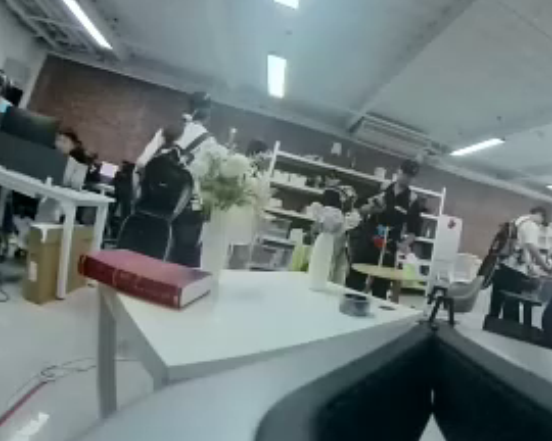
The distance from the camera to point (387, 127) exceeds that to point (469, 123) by 0.90 metres.
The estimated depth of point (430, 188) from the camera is 4.76 metres.
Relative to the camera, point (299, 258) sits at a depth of 3.85 metres.
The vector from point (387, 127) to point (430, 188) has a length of 1.30 metres.
